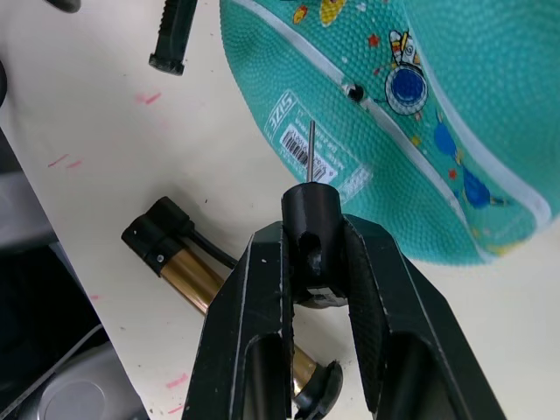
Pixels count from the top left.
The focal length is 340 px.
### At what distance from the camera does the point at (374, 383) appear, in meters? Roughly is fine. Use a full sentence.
The distance from the camera to the point at (374, 383) is 0.07 m.

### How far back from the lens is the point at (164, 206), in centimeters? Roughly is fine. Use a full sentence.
The depth of the point at (164, 206) is 24 cm.

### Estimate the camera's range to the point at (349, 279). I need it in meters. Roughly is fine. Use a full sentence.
The point at (349, 279) has a depth from the camera of 0.09 m.

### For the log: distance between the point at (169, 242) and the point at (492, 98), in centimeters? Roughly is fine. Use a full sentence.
The real-world distance between the point at (169, 242) and the point at (492, 98) is approximately 21 cm.

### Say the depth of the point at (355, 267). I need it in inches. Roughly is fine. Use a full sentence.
Along the camera's viewing axis, the point at (355, 267) is 3 in out.

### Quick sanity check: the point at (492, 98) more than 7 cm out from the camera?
yes

